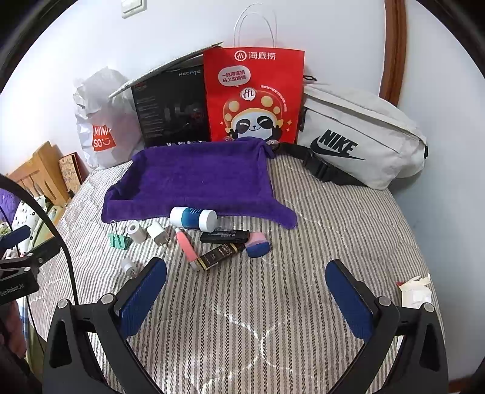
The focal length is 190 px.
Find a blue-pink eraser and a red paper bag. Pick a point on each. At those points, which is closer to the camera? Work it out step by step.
Blue-pink eraser: pixel (258, 246), depth ≈ 26.8 cm
Red paper bag: pixel (253, 86), depth ≈ 37.1 cm
Comparison: 26.8 < 37.1
Closer to the camera: blue-pink eraser
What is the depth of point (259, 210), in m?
0.317
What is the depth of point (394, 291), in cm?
21.0
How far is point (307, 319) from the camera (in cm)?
20.6
